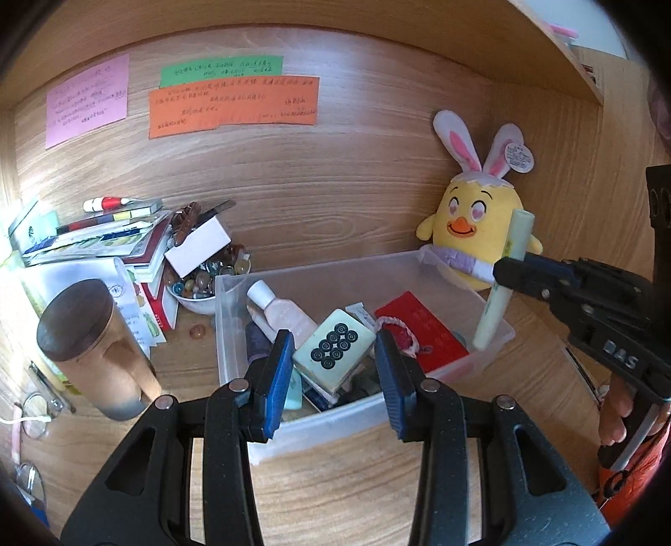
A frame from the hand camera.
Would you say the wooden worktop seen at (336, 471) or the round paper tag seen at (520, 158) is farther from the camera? The round paper tag, it's more distant.
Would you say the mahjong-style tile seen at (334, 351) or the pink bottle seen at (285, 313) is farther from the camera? The pink bottle, it's more distant.
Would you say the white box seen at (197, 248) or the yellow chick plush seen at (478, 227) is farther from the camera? The yellow chick plush, it's more distant.
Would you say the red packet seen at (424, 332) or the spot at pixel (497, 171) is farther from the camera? The spot at pixel (497, 171), it's more distant.
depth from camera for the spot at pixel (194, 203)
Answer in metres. Maybe 0.251 m.
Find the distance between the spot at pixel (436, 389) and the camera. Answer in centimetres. That's 7.3 cm.
